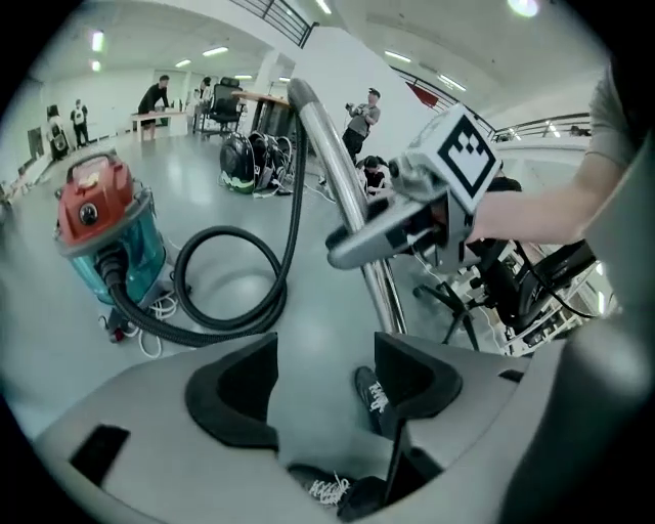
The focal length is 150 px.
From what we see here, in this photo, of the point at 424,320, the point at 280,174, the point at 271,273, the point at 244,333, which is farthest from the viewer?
the point at 280,174

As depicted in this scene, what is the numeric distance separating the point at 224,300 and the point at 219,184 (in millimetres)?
1045

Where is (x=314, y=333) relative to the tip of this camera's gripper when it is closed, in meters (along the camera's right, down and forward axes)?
(-0.062, 0.237, 0.457)

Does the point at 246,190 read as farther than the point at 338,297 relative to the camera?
Yes

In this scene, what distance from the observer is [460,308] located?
807mm

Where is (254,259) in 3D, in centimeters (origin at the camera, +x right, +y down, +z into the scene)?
(-35.7, 0.3, 70.1)

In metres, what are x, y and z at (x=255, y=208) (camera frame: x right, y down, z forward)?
(-0.509, -0.352, 0.988)

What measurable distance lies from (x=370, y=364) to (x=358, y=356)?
2.53 inches

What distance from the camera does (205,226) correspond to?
2.313ft

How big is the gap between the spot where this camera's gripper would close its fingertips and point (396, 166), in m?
0.182

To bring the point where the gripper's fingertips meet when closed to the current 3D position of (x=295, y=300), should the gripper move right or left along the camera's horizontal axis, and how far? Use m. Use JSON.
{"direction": "left", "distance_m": 0.150}

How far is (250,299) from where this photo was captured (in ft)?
1.839

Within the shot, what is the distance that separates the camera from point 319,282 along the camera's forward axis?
75.5 centimetres

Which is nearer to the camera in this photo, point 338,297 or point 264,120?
point 338,297

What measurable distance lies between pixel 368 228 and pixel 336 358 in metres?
0.553

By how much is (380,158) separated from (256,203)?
1.667 metres

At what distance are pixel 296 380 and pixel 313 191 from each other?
1608 millimetres

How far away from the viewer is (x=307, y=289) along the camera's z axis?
0.704 meters

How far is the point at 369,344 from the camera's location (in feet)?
2.000

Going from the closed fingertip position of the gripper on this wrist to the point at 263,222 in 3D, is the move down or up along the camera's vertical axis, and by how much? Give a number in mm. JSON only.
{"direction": "up", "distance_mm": 282}

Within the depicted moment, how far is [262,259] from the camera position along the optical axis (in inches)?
28.34

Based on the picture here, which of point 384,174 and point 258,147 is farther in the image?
point 384,174

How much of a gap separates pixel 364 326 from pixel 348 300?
0.492 ft

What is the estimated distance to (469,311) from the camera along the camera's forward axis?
0.786m

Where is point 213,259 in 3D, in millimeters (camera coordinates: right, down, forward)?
(-520, 3, 605)

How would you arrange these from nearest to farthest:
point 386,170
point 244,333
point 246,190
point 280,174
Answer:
point 244,333
point 246,190
point 280,174
point 386,170

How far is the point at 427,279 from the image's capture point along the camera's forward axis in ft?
3.879
